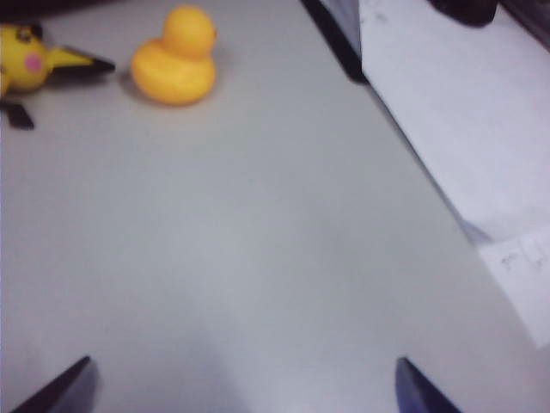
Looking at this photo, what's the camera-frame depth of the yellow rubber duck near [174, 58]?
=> 8.2 in
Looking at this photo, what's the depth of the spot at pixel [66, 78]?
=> 8.4 in
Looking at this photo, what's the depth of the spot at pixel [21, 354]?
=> 5.7 in
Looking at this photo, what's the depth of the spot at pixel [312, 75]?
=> 10.6 in
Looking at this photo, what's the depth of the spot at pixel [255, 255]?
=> 7.5 in
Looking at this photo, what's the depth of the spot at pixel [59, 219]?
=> 6.9 in
